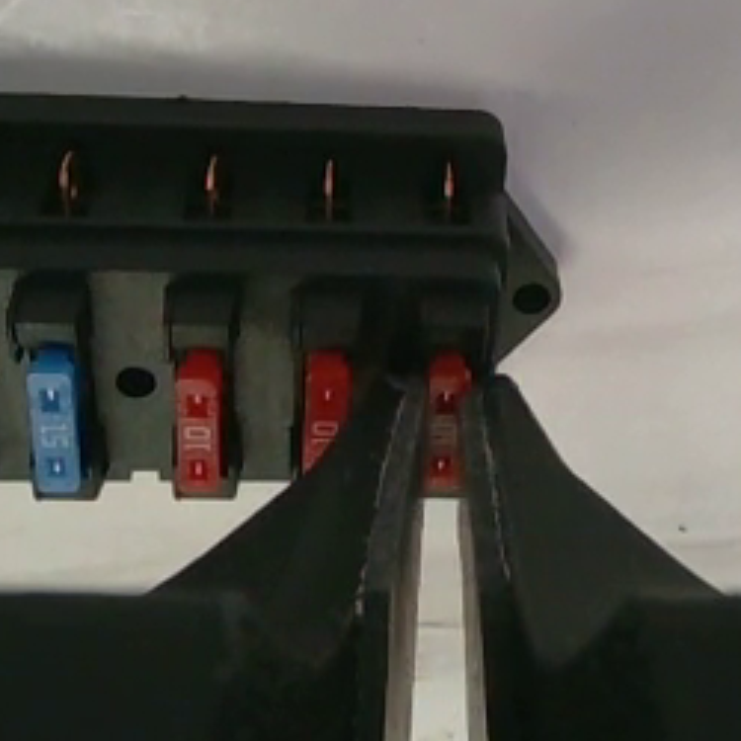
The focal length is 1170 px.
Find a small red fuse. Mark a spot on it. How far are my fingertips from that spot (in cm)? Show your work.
Where the fingertips would meet: pixel (417, 398), depth ≈ 14.9 cm
Small red fuse: pixel (449, 374), depth ≈ 14.6 cm
Ahead = object depth − fingertip depth = 14.6 − 14.9 = -0.3 cm
Right of the fingertips ≈ 0.4 cm
Down from the fingertips ≈ -0.3 cm
Total distance = √(ahead² + right² + down²) = √((-0.3)² + 0.4² + (-0.3)²) = 0.6 cm
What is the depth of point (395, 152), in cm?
15.4
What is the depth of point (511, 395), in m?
0.131
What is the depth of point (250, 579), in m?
0.080
